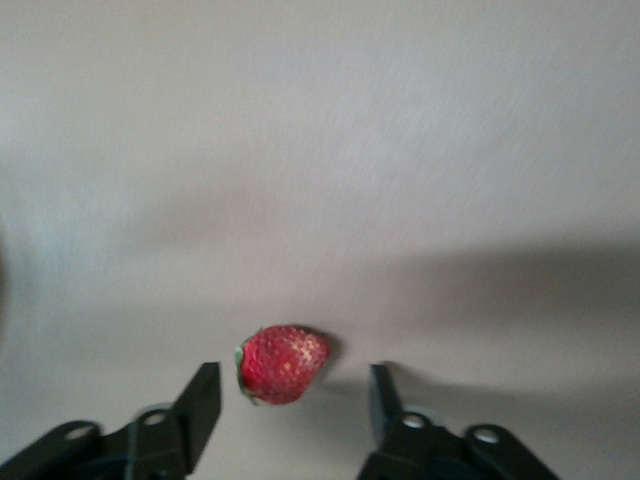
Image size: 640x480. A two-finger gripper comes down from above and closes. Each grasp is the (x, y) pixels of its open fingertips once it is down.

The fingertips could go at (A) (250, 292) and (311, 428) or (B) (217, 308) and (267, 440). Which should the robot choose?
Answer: A

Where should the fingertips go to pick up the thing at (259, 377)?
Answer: [[253, 305], [327, 408]]

